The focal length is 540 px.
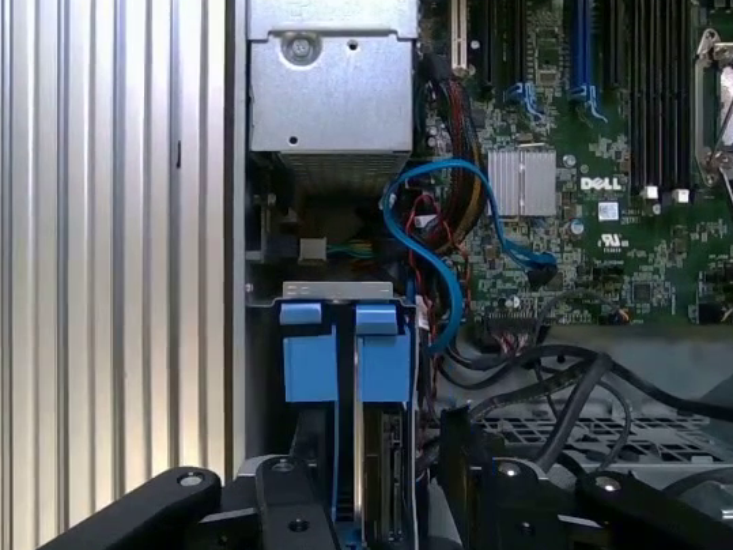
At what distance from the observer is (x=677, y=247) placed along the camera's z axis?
14.11 inches

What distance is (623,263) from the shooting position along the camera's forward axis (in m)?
0.359

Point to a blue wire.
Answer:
(422, 249)

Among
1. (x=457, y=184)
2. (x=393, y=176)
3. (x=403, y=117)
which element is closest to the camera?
(x=403, y=117)

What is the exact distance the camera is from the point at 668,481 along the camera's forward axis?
27.6 centimetres

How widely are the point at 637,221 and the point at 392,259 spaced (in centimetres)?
17.6

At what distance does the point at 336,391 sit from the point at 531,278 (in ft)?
0.612

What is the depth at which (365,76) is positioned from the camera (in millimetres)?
205

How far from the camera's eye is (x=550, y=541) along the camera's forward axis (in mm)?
91

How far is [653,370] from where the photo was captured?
1.223ft

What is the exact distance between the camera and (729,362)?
0.375 meters

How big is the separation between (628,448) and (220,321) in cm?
25.8

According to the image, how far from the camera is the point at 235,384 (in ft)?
0.671

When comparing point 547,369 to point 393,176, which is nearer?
point 393,176

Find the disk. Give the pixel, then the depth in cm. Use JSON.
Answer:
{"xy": [381, 470], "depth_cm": 22.2}

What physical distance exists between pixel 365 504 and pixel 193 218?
22.5 centimetres

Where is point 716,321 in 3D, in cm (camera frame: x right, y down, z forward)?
(22.8, 3.1, 36.1)

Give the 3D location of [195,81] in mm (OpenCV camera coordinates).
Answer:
(-118, -133, 361)

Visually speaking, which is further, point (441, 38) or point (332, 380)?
point (441, 38)
